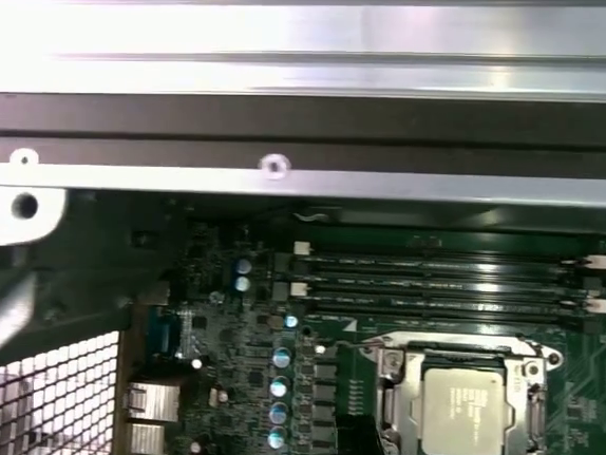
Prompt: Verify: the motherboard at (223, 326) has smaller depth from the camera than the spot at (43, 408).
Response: No.

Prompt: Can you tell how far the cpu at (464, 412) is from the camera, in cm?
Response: Approximately 20.5 centimeters.

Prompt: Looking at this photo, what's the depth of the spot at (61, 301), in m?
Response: Approximately 0.115 meters.

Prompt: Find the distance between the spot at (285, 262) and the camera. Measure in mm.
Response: Approximately 220 millimeters.

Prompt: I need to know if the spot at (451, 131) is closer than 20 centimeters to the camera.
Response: Yes.

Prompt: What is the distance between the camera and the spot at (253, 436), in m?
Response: Approximately 0.218 meters.

